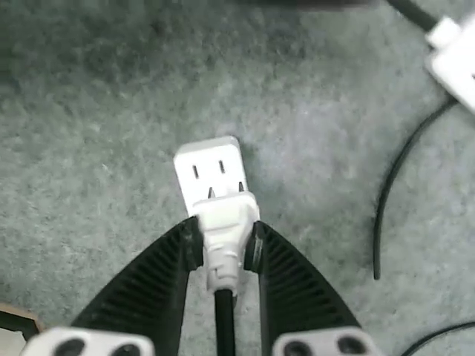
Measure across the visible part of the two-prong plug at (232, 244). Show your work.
Actual size ≈ 3.1 cm
Endpoints: (224, 197), (238, 277)
Size in the image = √((238 − 224)² + (277 − 197)²) = 81 px
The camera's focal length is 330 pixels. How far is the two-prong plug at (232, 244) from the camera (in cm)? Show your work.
Depth = focal length × actual size ÷ size in the image = 330 × 3.1 ÷ 81 = 12.6 cm
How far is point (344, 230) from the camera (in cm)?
19.0
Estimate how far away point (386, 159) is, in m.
0.175
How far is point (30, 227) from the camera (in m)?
0.176
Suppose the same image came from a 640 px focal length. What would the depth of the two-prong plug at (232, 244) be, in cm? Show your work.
Depth = focal length × actual size ÷ size in the image = 640 × 3.1 ÷ 81 = 24.5 cm
